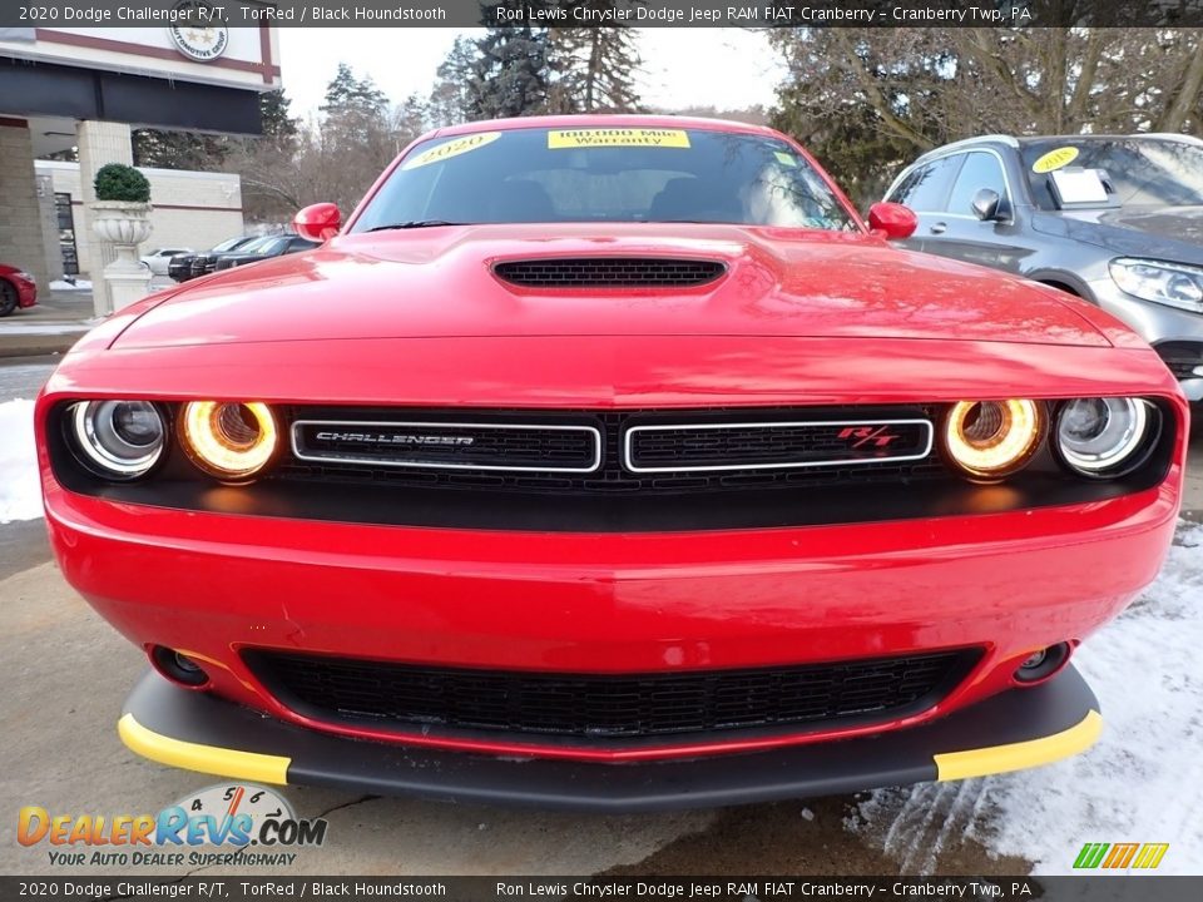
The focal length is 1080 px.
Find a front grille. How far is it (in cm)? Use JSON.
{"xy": [607, 694], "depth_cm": 177.4}
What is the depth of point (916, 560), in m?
1.652
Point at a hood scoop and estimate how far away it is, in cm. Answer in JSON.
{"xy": [610, 272], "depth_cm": 198.0}
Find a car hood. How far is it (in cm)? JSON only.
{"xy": [724, 306], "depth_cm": 182.1}
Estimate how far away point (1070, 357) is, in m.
1.759
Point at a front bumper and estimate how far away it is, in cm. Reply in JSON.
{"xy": [608, 600], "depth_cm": 160.2}
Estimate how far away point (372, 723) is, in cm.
181.1
